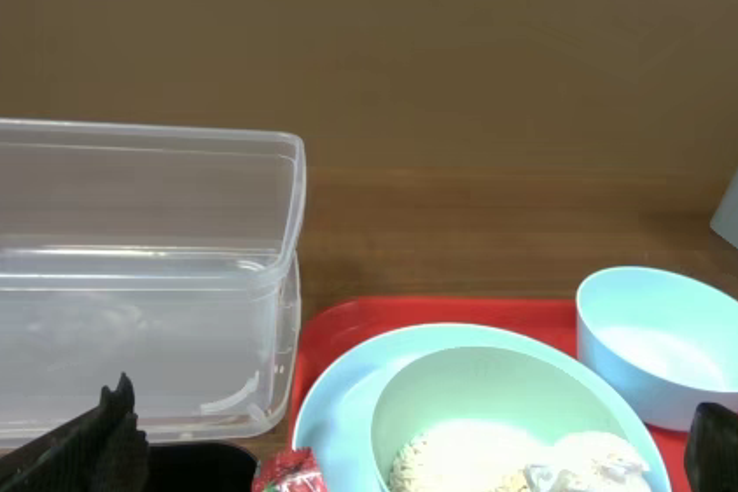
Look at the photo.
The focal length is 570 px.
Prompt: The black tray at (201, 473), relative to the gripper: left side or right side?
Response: left

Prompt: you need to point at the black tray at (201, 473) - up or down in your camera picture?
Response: down

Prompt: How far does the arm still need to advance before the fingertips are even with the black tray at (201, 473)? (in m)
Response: 0.102 meters

